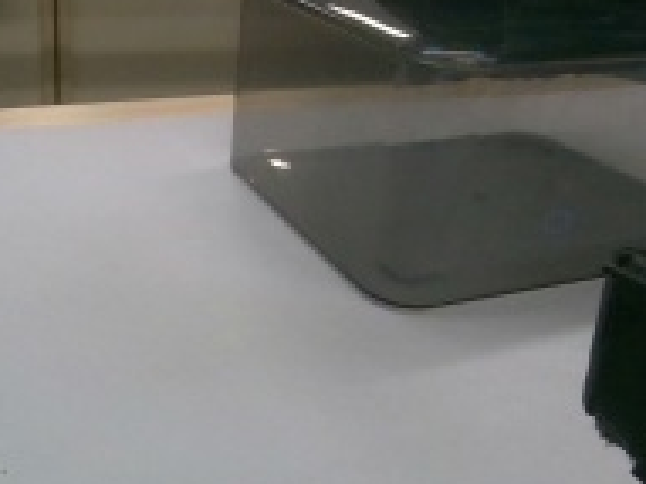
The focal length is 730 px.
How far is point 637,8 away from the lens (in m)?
0.341

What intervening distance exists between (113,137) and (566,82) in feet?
0.805

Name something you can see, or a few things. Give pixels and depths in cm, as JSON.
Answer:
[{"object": "box", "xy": [539, 123], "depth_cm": 27.3}]

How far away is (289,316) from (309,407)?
50 mm

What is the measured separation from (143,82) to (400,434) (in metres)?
1.500

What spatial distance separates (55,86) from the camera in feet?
4.845

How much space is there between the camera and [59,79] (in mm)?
1479

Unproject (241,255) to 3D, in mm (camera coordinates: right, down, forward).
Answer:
(-35, 6, 314)

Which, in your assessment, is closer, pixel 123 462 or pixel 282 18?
pixel 123 462

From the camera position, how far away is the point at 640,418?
93 millimetres

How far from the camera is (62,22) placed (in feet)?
4.717

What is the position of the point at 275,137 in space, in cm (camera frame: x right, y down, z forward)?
(-2.3, -4.9, 34.5)

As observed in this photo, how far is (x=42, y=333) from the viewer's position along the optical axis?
9.56 inches

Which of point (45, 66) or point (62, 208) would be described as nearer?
point (62, 208)

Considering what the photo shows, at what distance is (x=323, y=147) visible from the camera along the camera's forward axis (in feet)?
1.020

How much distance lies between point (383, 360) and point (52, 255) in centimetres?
13.8

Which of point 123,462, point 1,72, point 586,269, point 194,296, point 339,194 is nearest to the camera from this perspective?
point 123,462

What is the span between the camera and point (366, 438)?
0.747 ft
